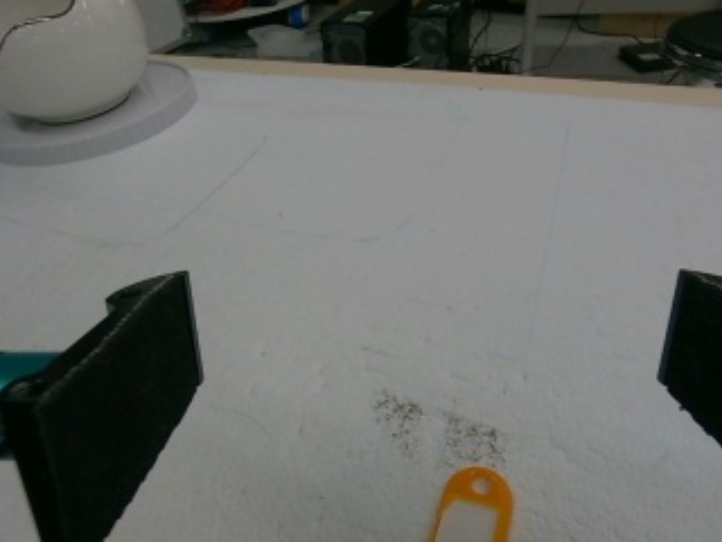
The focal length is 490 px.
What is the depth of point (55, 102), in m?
0.346
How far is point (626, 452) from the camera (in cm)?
16.4
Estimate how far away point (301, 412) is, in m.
0.187
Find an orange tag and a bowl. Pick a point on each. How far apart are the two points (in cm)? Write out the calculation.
Orange tag: at (474, 513), depth: about 15.2 cm
Bowl: at (48, 55), depth: about 31.9 cm
Difference across the image: about 32.8 cm
Depth difference = 31.9 - 15.2 = 16.7 cm
Straight-line distance = sqrt(difference across the image^2 + depth difference^2) = sqrt(32.8^2 + 16.7^2) = 36.8 cm
